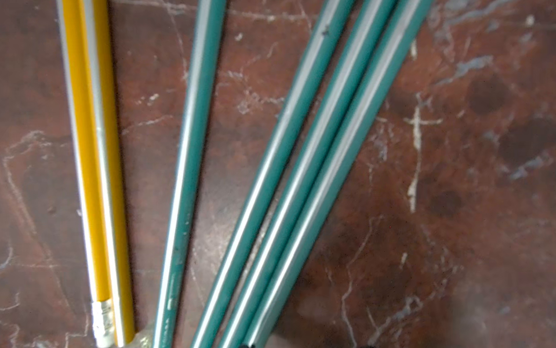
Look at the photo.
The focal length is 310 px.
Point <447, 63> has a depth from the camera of 7.7 cm.
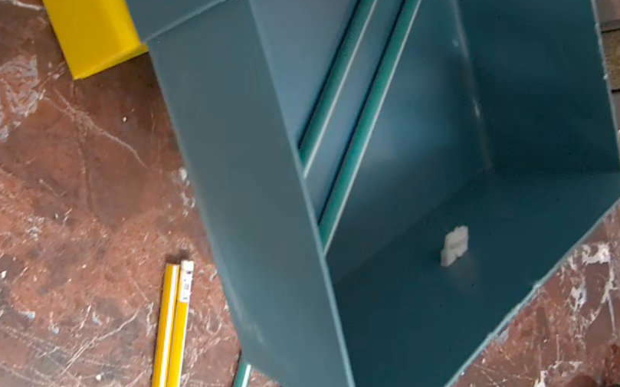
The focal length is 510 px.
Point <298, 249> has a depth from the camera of 15.1 cm.
